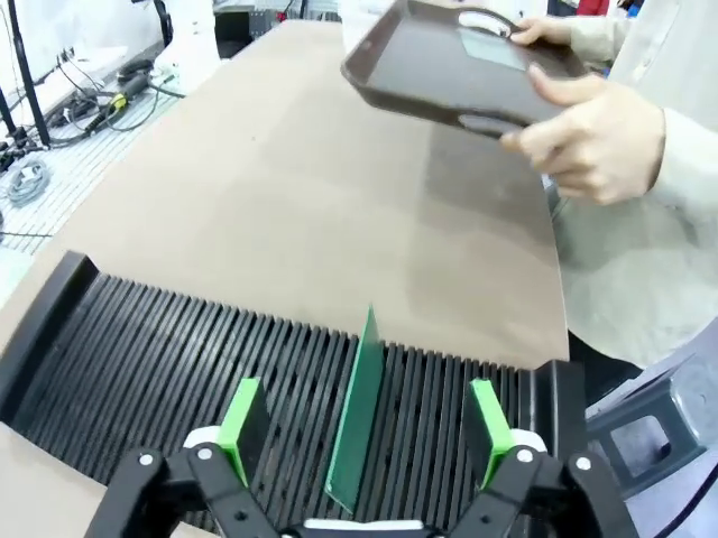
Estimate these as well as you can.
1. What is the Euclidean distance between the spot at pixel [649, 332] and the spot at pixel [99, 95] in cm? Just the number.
131
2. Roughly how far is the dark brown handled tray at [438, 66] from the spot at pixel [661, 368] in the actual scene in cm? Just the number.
156
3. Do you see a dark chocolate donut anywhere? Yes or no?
No.
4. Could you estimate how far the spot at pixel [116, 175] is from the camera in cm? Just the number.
47
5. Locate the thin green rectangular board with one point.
[360, 370]
